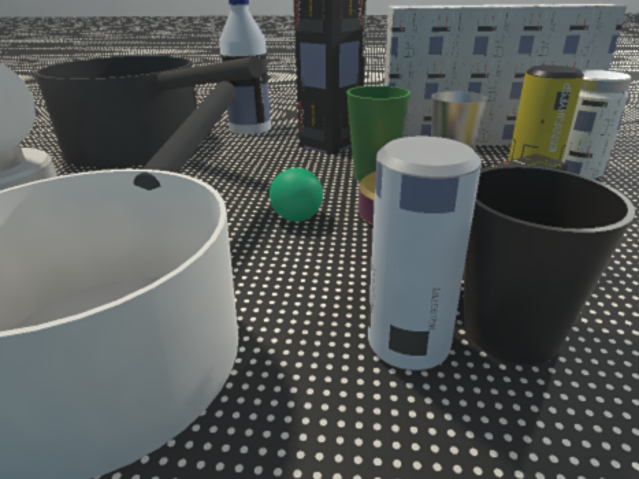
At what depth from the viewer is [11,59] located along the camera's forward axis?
4.790ft

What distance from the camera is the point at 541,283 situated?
0.234m

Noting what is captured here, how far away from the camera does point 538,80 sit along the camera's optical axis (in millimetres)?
414

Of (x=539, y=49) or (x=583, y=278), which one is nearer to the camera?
(x=583, y=278)

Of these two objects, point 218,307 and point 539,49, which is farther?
point 539,49

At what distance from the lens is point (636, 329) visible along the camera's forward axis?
299mm

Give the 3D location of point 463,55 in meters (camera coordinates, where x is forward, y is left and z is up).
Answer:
(0.564, -0.193, 0.247)

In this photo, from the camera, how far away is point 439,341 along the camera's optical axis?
258 millimetres

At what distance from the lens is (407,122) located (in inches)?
24.14

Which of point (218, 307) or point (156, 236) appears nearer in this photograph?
point (218, 307)

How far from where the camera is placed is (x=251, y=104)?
2.188ft

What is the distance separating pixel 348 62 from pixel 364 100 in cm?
13.8

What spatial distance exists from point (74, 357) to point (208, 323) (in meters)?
0.066

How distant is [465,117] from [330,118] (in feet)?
0.577

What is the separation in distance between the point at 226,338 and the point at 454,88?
0.488m

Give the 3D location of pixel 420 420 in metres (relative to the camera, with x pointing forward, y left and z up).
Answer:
(0.242, -0.055, -0.098)

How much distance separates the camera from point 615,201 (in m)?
0.247

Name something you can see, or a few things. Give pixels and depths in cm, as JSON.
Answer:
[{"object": "jar", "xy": [595, 122], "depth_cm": 47.3}, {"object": "cup", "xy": [375, 122], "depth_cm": 46.4}, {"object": "can", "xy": [546, 111], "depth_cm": 42.1}, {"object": "box", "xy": [491, 54], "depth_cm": 56.2}]
